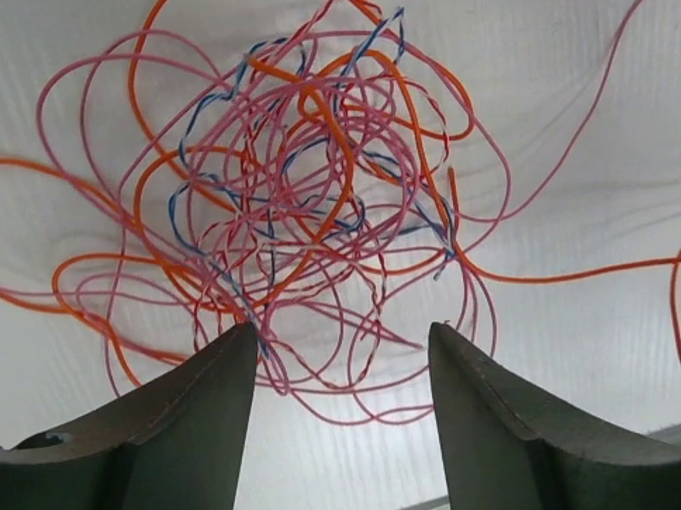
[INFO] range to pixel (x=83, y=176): 0.183 meters
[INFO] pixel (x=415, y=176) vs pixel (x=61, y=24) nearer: pixel (x=61, y=24)
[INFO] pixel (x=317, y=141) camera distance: 0.191 meters
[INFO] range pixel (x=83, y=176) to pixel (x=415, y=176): 0.114 meters
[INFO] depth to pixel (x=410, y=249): 0.212 meters
